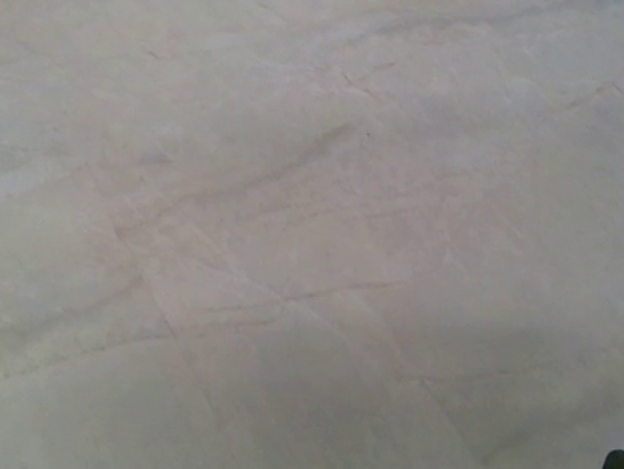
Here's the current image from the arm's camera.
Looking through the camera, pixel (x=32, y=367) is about 19.1 cm away.
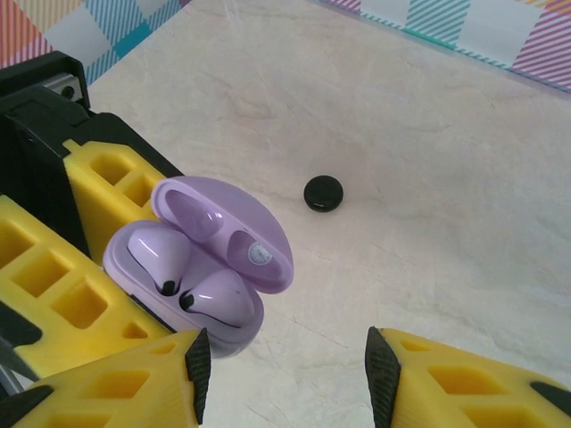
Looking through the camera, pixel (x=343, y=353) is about 37.0 cm away.
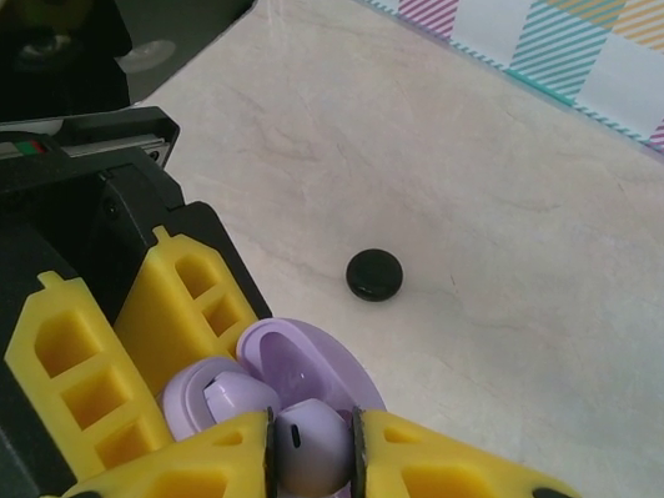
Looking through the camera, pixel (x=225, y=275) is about 12.0 cm away.
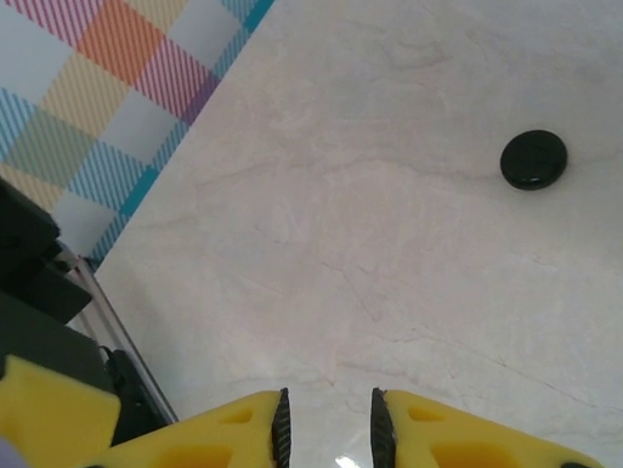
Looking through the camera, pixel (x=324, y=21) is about 59.8 cm away.
